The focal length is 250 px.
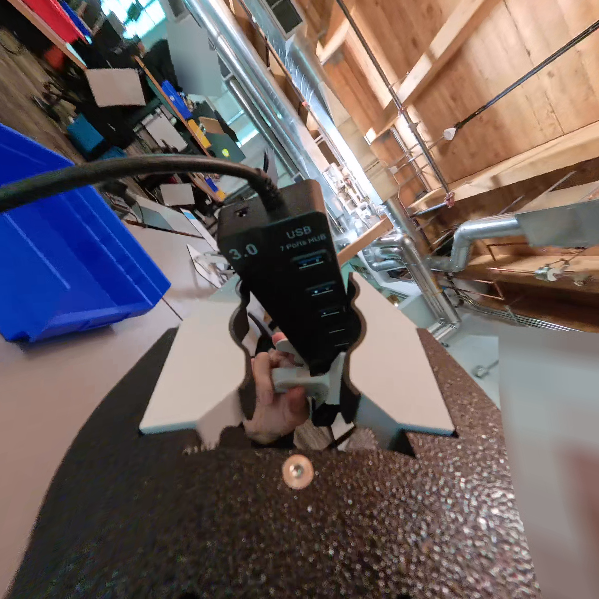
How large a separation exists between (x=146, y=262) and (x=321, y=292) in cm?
44.8

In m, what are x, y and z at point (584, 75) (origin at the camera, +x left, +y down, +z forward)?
(-1.964, -1.541, 1.730)

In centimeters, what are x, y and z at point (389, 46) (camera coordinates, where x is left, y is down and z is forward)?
(-102.7, -289.0, 287.6)

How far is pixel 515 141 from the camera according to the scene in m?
2.395

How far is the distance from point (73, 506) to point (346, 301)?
0.388 ft

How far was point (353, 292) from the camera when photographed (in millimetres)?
120

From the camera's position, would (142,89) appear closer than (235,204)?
No

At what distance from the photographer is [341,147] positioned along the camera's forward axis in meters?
3.470

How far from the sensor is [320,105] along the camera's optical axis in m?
3.274

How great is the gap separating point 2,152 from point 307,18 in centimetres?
503.1

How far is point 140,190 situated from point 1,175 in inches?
149.72

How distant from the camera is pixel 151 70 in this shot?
8.632 feet

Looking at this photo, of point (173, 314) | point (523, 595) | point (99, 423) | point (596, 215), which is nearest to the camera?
point (523, 595)

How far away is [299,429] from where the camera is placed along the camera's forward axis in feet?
9.496

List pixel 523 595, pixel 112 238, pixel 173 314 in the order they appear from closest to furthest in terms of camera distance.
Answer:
pixel 523 595 → pixel 112 238 → pixel 173 314

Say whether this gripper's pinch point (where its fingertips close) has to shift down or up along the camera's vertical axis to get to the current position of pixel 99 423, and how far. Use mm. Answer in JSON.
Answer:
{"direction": "down", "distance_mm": 45}

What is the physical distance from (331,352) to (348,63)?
16.082ft

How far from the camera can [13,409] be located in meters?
0.244

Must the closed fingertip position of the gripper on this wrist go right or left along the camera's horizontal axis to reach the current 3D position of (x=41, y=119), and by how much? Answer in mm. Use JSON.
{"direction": "left", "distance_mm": 2418}

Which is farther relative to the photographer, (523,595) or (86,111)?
(86,111)

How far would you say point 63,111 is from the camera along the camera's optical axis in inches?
115.14

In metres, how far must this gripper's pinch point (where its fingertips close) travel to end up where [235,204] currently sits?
0.058

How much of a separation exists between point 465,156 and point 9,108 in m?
4.373

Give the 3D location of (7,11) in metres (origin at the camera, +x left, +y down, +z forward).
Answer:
(1.375, -1.356, 1.181)

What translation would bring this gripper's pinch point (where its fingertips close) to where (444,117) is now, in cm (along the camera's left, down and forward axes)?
(-165.7, -206.3, 272.0)

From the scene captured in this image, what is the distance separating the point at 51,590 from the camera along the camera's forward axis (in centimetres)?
3.9
